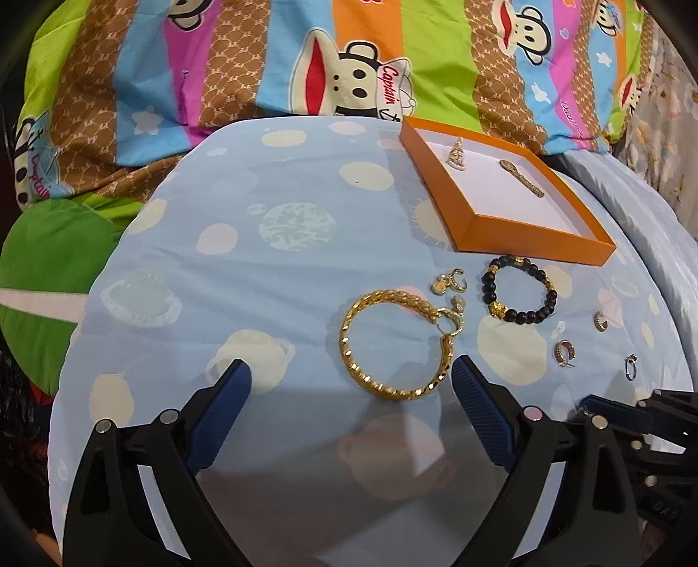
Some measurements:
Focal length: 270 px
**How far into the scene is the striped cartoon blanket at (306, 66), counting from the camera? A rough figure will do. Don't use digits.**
Thirty-two centimetres.

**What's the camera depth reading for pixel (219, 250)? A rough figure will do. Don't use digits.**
Sixteen centimetres.

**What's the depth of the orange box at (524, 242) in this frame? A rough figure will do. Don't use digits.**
Seventeen centimetres.

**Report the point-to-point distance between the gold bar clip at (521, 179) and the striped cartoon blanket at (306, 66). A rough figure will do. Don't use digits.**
Thirty-six centimetres.

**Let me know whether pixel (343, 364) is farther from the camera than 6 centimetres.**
Yes.

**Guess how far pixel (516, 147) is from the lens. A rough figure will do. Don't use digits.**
Thirty centimetres.

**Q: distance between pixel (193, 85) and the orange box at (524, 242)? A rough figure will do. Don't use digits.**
Fifty-four centimetres.

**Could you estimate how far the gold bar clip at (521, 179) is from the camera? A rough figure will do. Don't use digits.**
Twenty-eight centimetres.

